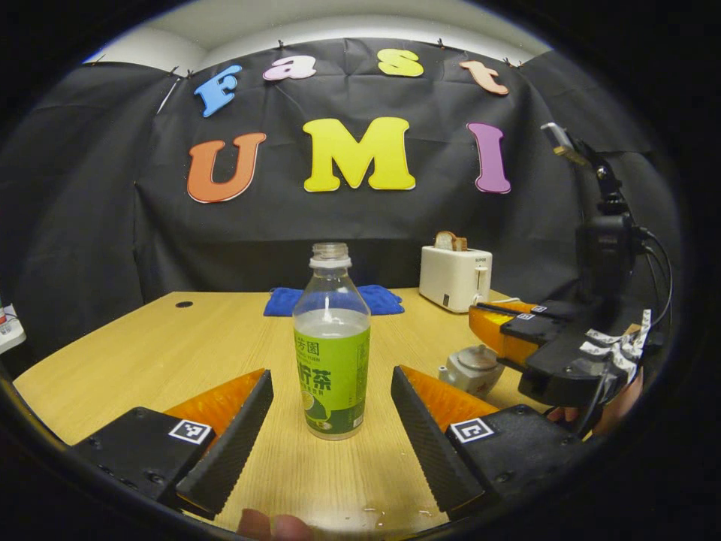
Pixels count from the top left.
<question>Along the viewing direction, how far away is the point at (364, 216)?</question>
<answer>0.669 metres</answer>
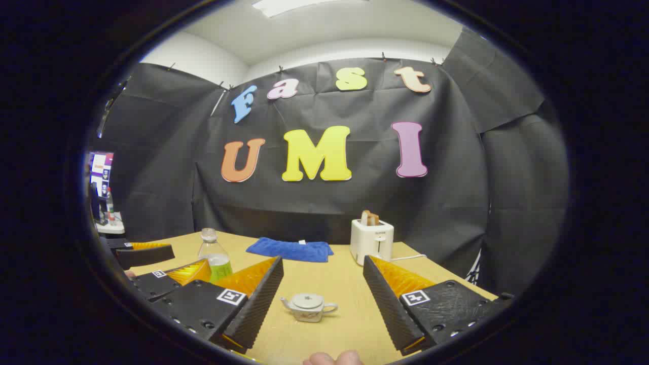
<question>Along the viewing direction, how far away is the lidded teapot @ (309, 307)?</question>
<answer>0.223 metres</answer>
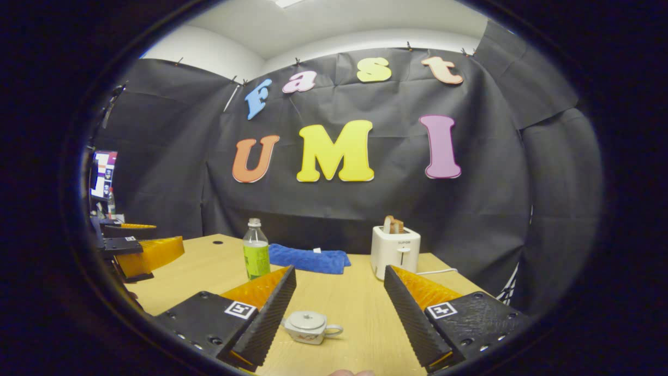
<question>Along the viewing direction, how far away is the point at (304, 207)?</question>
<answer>0.834 metres</answer>
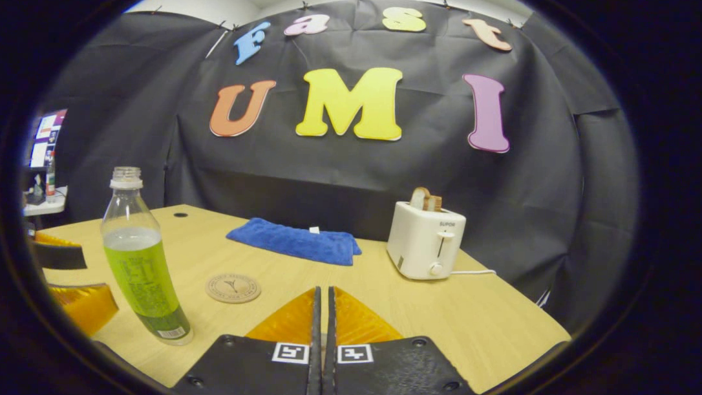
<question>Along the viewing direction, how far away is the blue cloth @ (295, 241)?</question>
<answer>0.520 metres</answer>
